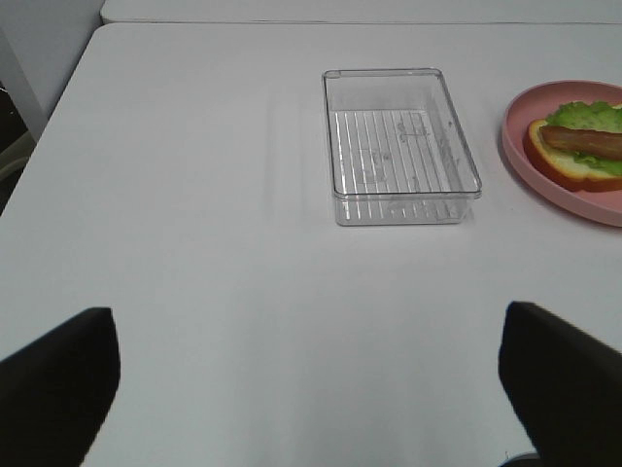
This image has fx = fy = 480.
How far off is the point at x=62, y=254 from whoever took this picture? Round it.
The distance from the camera to the point at x=62, y=254 comes out to 43 cm.
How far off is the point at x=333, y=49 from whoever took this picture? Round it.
The distance from the camera to the point at x=333, y=49 comes out to 65 cm.
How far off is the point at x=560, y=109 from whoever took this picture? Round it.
The distance from the camera to the point at x=560, y=109 comes out to 53 cm.
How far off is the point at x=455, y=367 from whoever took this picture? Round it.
The distance from the camera to the point at x=455, y=367 comes out to 37 cm.
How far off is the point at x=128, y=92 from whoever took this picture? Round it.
The distance from the camera to the point at x=128, y=92 comes out to 59 cm.
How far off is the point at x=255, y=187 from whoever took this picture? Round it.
The distance from the camera to the point at x=255, y=187 comes out to 49 cm.
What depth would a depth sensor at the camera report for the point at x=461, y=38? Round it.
The point at x=461, y=38 sits 67 cm from the camera.
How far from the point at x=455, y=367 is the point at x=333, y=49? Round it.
Measured in 3D, the distance from the point at x=333, y=49 to the point at x=455, y=367 is 45 cm.
